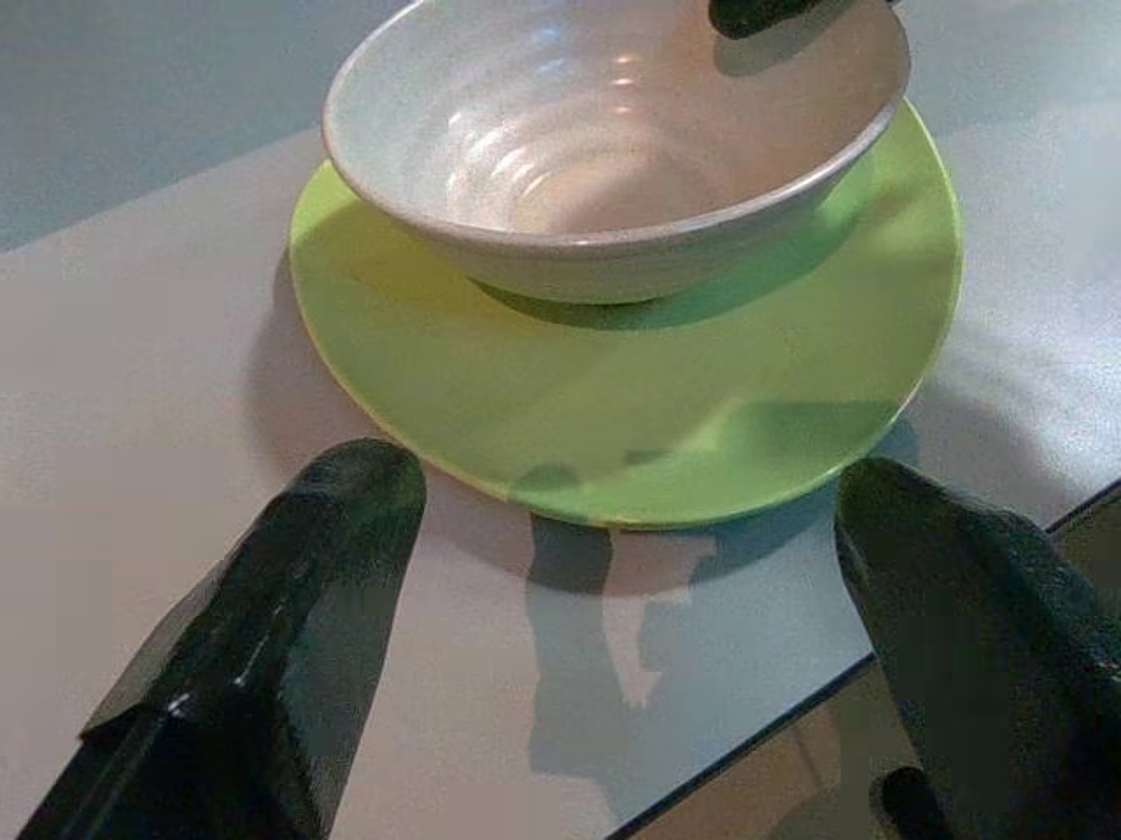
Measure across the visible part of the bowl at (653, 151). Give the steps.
True size ≈ 12.9 cm
Endpoints: (328, 151), (866, 151)
Size in the image = 866 - 328 = 538 px
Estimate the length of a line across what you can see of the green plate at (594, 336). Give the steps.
True size ≈ 16.8 cm
Endpoints: (325, 363), (955, 300)
Size in the image = √((955 - 325)² + (363 - 300)²) = 633 px
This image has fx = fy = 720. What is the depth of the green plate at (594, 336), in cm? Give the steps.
Distance from the camera = focal length × true size / size in the image = 720 × 16.8 / 633 = 19.1 cm
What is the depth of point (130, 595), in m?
0.18
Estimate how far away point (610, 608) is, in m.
0.16
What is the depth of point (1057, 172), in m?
0.22
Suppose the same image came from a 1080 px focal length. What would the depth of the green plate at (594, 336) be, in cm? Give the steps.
Distance from the camera = focal length × true size / size in the image = 1080 × 16.8 / 633 = 28.7 cm
